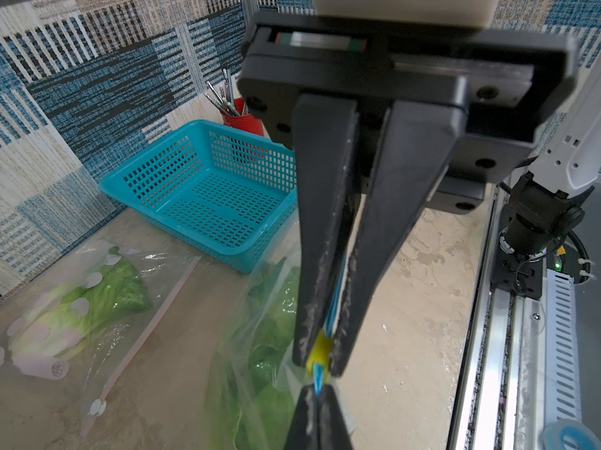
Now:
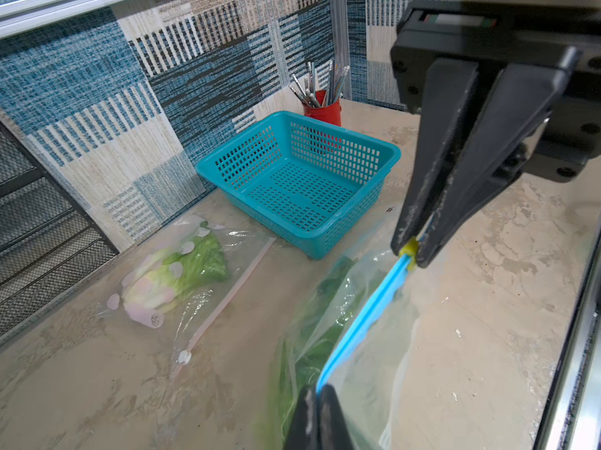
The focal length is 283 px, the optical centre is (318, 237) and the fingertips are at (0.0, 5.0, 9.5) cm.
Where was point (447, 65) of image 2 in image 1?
[317, 105]
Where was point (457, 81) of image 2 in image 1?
[335, 128]
